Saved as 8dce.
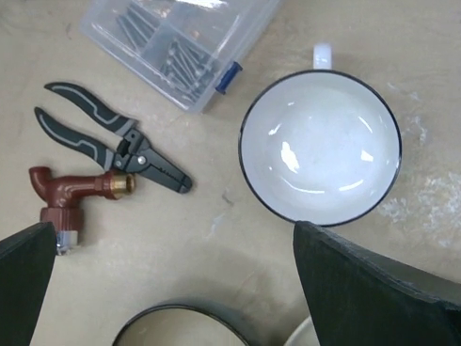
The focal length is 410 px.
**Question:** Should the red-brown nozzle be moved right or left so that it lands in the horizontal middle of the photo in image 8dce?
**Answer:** right

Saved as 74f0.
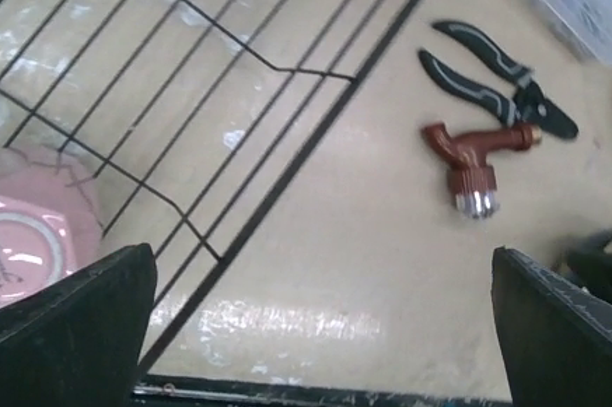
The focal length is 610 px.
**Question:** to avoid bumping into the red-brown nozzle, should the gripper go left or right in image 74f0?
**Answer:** left

